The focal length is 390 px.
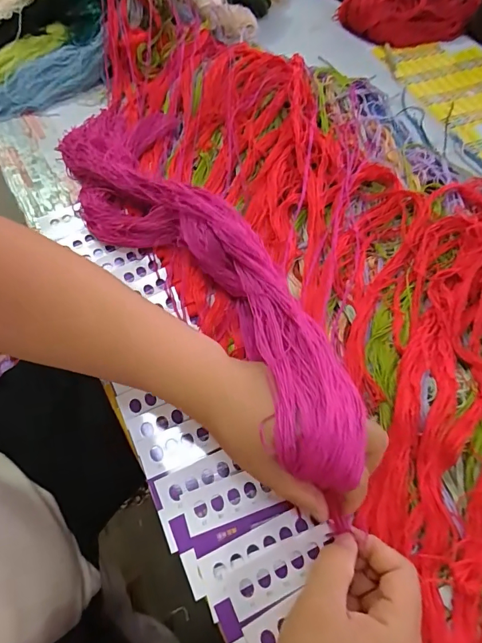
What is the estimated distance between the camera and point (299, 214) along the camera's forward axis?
40.2 cm

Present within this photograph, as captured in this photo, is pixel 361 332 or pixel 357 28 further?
pixel 357 28

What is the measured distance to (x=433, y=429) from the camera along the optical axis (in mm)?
306

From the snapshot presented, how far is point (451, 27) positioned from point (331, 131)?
0.33m

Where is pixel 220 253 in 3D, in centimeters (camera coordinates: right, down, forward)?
(-1.9, -6.1, 35.7)

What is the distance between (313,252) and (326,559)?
256mm

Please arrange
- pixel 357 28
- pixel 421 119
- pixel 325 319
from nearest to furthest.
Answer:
1. pixel 325 319
2. pixel 421 119
3. pixel 357 28

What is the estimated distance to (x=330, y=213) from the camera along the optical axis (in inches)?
16.03

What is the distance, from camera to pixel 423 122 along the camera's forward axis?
0.52m

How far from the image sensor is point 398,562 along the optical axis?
9.74 inches

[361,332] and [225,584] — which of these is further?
[361,332]

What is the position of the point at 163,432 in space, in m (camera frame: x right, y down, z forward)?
(-0.065, 0.093, 0.327)

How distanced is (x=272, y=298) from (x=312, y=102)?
0.28m

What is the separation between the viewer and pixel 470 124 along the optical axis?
520mm

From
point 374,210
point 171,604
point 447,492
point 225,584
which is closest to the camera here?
point 225,584

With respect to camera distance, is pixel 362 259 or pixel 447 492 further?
pixel 362 259

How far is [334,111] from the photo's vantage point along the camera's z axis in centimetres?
47.8

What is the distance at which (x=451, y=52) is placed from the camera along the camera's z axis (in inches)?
23.66

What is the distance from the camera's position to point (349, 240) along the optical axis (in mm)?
390

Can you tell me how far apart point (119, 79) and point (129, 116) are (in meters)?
0.07

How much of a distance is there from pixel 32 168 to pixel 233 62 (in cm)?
26.9

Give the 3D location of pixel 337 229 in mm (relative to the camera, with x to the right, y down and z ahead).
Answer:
(95, -91, 395)

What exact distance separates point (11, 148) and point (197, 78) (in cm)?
24.5
